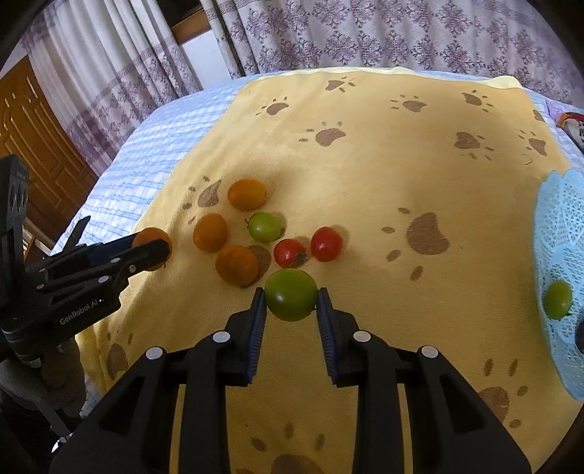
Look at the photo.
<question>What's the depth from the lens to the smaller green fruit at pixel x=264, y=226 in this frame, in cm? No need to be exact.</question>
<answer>It's about 21 centimeters away.</answer>
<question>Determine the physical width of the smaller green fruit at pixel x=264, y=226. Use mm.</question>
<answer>My estimate is 32 millimeters.</answer>
